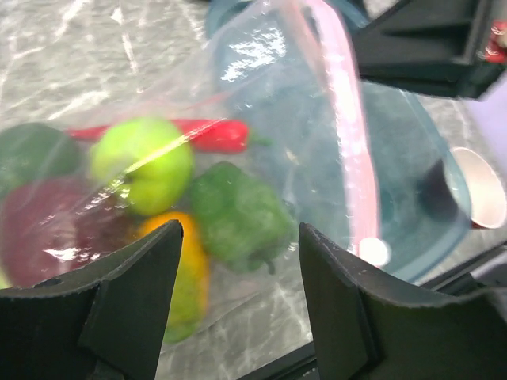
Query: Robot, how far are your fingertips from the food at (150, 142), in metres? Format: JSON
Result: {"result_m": 0.116}
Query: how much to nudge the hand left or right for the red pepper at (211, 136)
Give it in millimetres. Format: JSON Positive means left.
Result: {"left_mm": 31}
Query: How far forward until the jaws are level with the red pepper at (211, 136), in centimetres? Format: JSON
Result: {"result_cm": 12.6}
